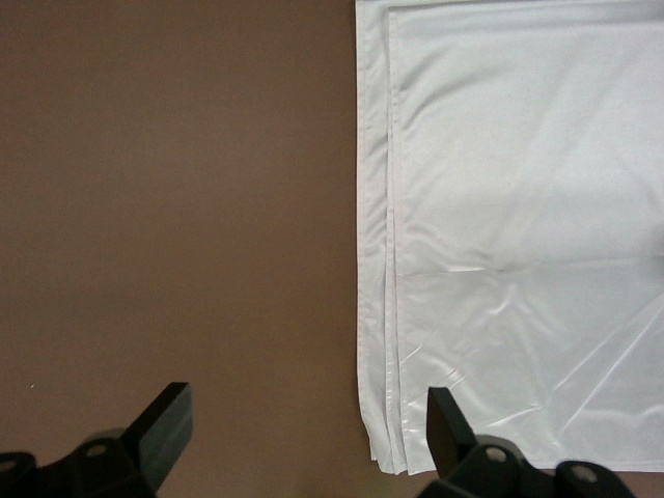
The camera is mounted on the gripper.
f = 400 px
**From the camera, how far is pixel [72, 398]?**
63.9 centimeters

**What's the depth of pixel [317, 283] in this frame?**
59.2 centimeters

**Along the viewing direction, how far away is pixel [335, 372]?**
61.9 centimeters

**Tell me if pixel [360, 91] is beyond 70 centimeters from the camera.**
no

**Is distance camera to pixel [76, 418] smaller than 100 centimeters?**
yes

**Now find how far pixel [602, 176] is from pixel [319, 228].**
40.0 centimeters

